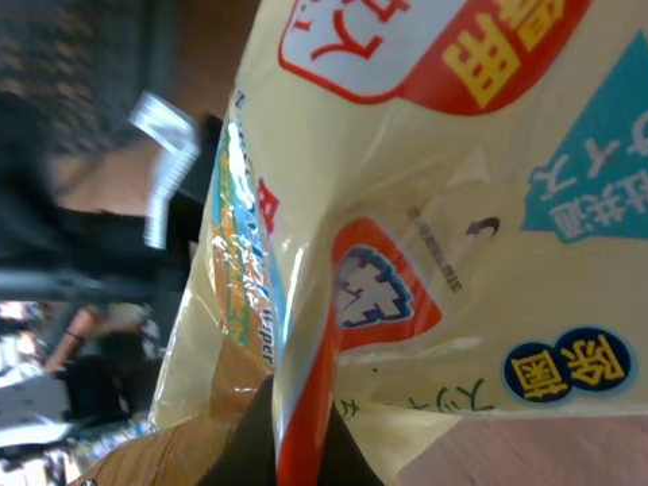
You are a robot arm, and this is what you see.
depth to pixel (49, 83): 445 millimetres
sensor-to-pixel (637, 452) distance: 197 millimetres
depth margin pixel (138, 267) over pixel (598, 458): 44 millimetres
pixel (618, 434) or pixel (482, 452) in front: Pixel (618, 434)
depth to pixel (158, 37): 499 millimetres
